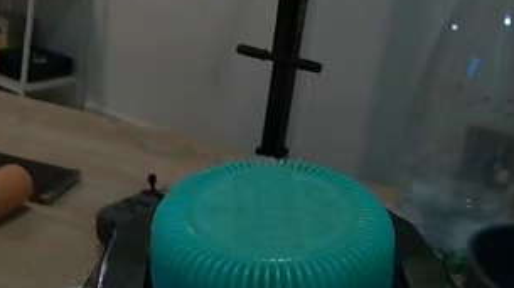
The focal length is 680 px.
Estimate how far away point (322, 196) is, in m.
0.082
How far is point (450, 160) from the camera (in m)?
0.445
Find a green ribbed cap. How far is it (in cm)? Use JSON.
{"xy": [273, 251], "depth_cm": 7.0}
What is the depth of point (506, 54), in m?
0.421
